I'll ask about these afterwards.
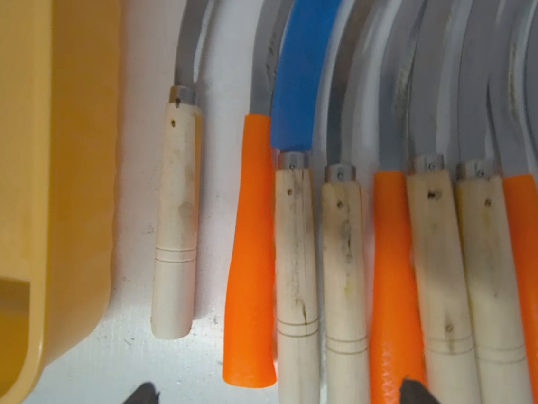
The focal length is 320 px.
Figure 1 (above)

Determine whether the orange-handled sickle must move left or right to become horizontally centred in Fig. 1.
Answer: left
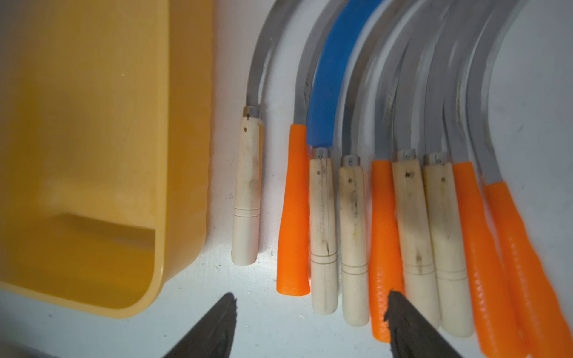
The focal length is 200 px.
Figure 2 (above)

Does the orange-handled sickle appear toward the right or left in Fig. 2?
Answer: right
